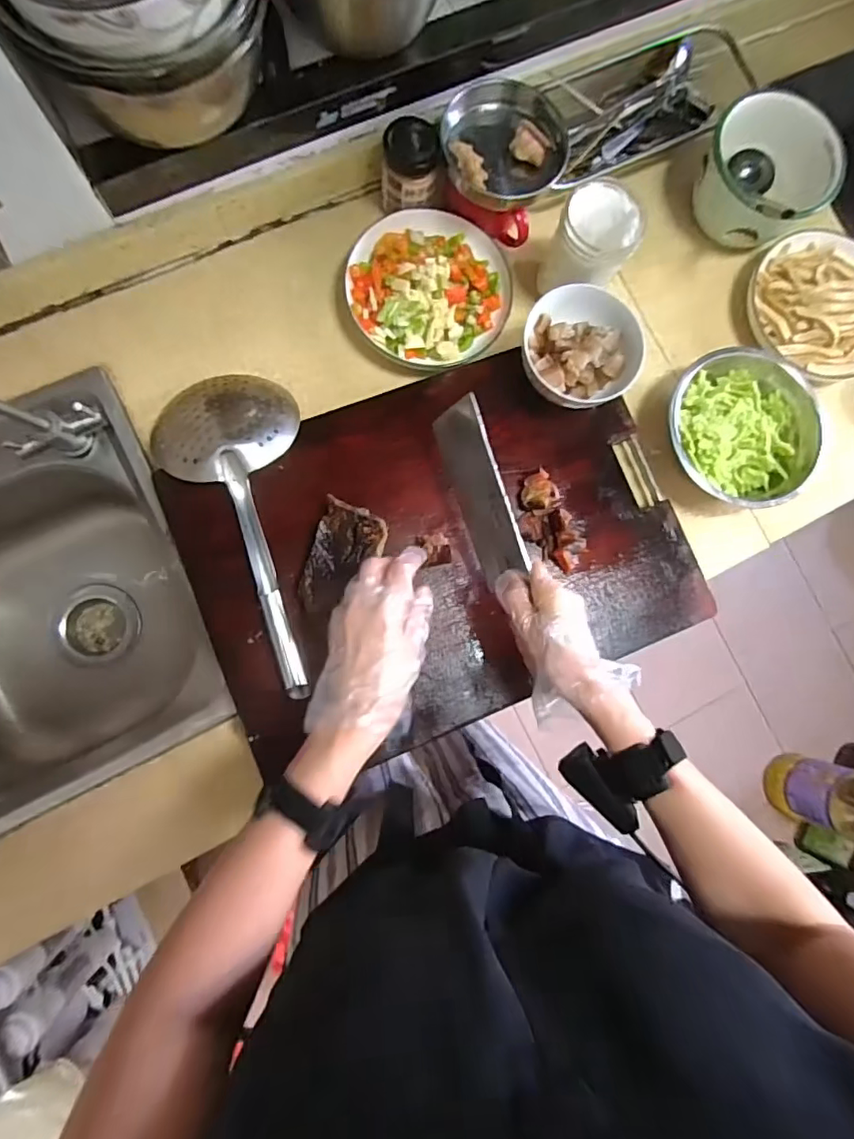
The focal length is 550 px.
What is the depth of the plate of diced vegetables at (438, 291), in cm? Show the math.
Opposite edges: (343, 291), (513, 291)
True size: about 18.4 cm
Apparent size = 513 - 343 = 170 px
Depth = focal length * true size / apparent size = 550 * 18.4 / 170 = 59.5 cm
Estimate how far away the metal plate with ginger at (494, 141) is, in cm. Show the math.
Opposite edges: (504, 78), (504, 211)
True size: about 13.8 cm
Apparent size = 211 - 78 = 133 px
Depth = focal length * true size / apparent size = 550 * 13.8 / 133 = 57.1 cm
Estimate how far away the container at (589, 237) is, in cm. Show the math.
Opposite edges: (591, 181), (547, 292)
True size: about 12.6 cm
Apparent size = sqrt((591 - 547)^2 + (292 - 181)^2) = 119 px
Depth = focal length * true size / apparent size = 550 * 12.6 / 119 = 58.2 cm
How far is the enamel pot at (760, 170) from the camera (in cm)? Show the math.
Opposite edges: (763, 90), (763, 246)
True size: about 17.4 cm
Apparent size = 246 - 90 = 156 px
Depth = focal length * true size / apparent size = 550 * 17.4 / 156 = 61.3 cm
